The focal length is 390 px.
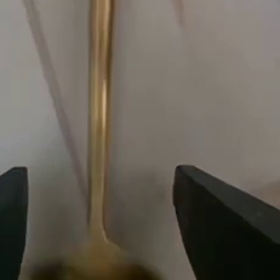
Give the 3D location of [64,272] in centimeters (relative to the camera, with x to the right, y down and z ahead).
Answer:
(-2.2, 3.9, 11.5)

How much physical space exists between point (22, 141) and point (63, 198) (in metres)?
0.021

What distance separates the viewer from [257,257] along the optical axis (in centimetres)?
7.5

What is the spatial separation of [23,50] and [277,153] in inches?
3.29

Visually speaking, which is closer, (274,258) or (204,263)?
(274,258)

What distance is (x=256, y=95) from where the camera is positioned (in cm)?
12.8

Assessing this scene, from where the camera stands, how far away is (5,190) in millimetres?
84

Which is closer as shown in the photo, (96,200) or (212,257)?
(212,257)

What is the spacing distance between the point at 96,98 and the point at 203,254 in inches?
2.07

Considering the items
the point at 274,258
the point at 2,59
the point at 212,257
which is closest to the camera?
the point at 274,258

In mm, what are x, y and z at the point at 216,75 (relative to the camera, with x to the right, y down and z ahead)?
(23, -20, 126)

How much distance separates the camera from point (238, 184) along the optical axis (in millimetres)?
125

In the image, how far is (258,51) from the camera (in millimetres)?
129

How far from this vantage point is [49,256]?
115 millimetres

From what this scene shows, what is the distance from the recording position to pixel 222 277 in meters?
0.087

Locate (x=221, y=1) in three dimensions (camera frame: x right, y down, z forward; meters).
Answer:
(0.025, -0.044, 0.128)

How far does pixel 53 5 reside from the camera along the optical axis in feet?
0.391

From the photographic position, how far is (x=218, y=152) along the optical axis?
0.410 ft

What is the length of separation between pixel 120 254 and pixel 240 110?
0.056m

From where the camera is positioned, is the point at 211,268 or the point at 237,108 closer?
the point at 211,268

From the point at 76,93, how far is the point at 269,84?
59 millimetres

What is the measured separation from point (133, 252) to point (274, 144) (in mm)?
54

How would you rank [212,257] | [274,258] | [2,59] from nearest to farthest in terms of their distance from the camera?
[274,258]
[212,257]
[2,59]
